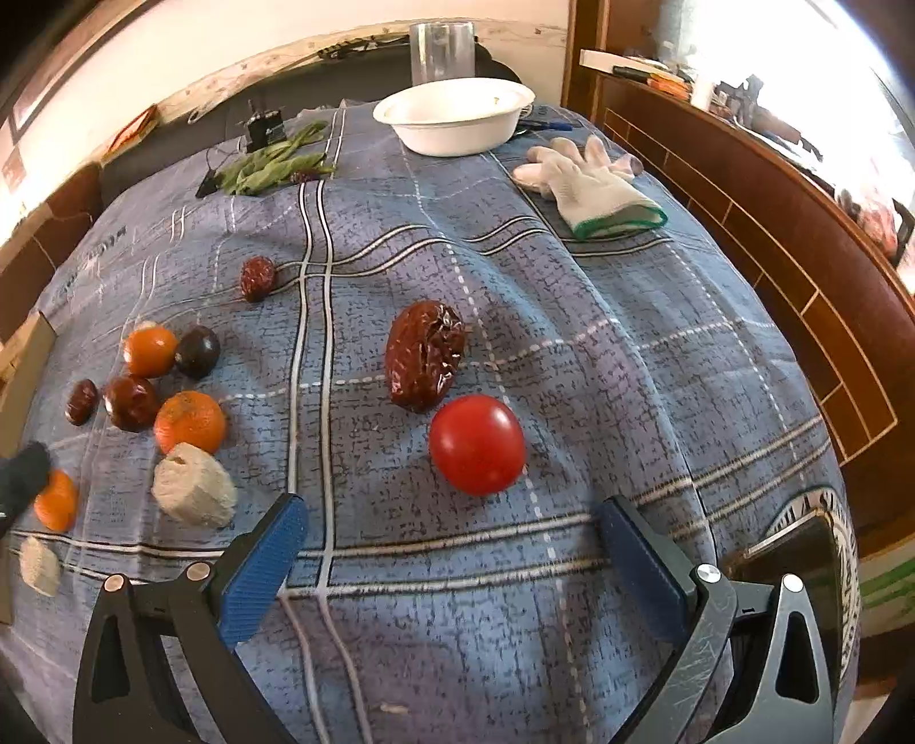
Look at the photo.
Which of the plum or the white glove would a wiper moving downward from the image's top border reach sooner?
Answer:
the white glove
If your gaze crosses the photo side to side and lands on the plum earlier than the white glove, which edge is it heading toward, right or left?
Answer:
right
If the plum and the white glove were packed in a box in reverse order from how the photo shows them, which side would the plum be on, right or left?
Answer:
right
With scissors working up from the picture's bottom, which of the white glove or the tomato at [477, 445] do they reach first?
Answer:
the tomato
